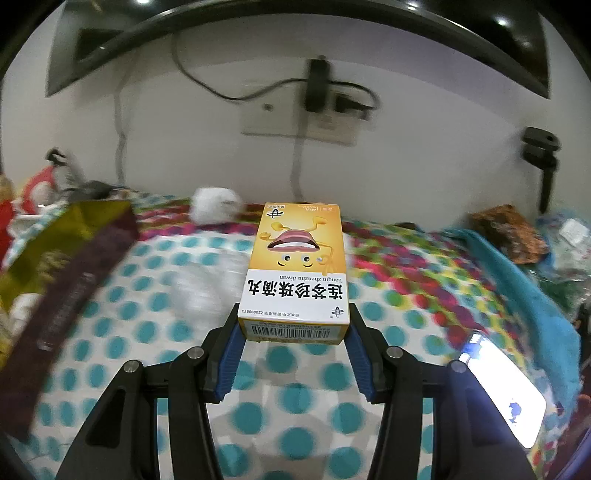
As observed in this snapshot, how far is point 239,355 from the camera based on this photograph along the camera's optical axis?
0.322ft

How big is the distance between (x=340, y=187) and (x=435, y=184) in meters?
0.159

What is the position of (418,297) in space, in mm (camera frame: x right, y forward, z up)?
(136, 220, -51)

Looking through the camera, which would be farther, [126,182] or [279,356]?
[126,182]

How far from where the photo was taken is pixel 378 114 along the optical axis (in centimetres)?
26.4

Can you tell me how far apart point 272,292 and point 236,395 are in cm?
9.0

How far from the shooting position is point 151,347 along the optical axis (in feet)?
0.484

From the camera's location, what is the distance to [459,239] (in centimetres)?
32.9

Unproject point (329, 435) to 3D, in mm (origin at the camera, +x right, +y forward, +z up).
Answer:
(22, 111, -120)

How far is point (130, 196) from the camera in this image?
0.369 meters

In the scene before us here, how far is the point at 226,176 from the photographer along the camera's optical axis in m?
0.354

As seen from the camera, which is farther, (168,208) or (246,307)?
(168,208)

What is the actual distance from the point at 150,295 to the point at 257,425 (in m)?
0.159

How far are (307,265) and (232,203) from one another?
0.204 m

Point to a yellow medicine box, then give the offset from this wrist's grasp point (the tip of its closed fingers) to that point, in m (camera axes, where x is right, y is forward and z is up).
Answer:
(295, 266), offset (-0.001, -0.016, 0.029)

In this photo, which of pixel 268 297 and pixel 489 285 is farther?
pixel 489 285

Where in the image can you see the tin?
(55, 254)

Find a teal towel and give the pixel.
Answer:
(532, 291)

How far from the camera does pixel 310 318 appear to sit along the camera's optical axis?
0.095 meters

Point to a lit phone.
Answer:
(502, 387)

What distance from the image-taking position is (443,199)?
31.5 centimetres
